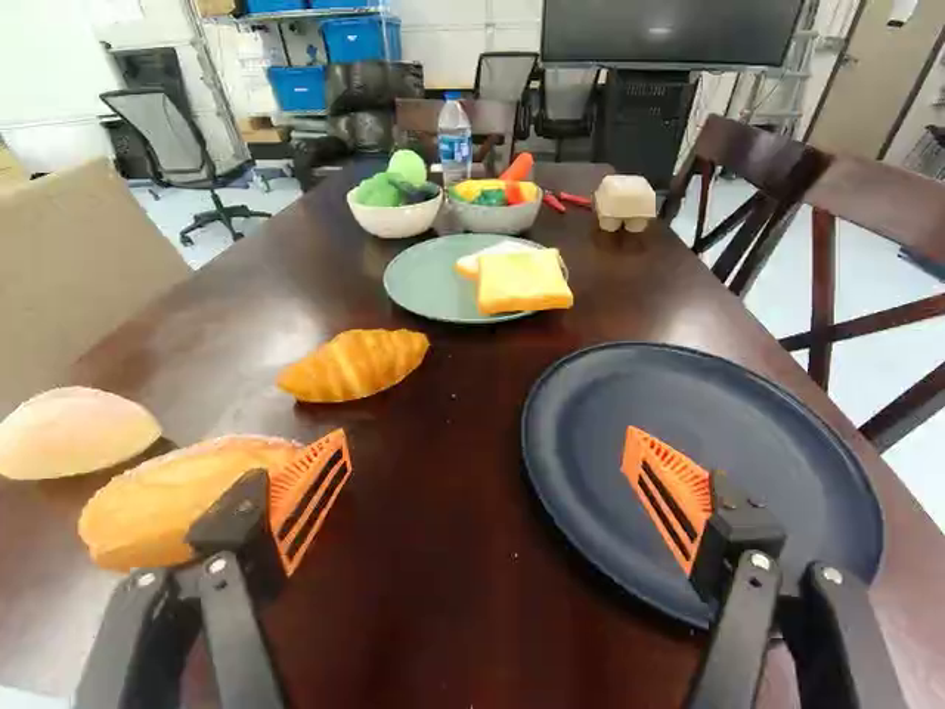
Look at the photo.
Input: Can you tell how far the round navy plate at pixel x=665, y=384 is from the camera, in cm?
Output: About 34.1 centimetres.
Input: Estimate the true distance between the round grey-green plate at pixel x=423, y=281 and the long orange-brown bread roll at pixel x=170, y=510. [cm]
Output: Best guess: 37.6 centimetres.
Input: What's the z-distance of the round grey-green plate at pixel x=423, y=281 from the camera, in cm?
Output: About 49.8 centimetres from the camera.
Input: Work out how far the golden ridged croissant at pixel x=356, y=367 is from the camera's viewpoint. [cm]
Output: The golden ridged croissant at pixel x=356, y=367 sits about 32.2 centimetres away.
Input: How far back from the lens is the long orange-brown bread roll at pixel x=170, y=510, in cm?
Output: Around 19.2 centimetres.
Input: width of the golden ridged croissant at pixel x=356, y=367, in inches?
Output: Maybe 2.6 inches.
